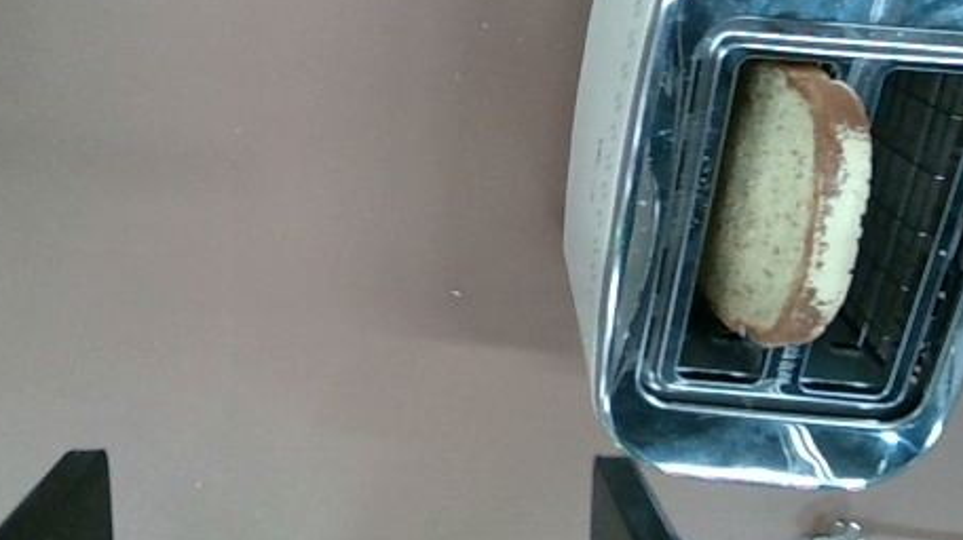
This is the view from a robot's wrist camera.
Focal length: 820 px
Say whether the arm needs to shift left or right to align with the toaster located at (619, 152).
The toaster located at (619, 152)? right.

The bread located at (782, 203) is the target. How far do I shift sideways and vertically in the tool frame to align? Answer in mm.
Aligning the claw with the bread located at (782, 203) in the gripper's frame takes 145 mm to the right and 35 mm up.

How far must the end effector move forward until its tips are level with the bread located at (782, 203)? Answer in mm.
Estimated 132 mm.

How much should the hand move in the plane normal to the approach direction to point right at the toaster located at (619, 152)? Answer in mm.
You'd move 93 mm to the right and 50 mm up.

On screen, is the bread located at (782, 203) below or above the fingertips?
The bread located at (782, 203) appears above the fingertips in the frame.

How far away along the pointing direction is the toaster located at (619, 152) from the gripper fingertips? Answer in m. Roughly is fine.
I'd say 0.16 m.

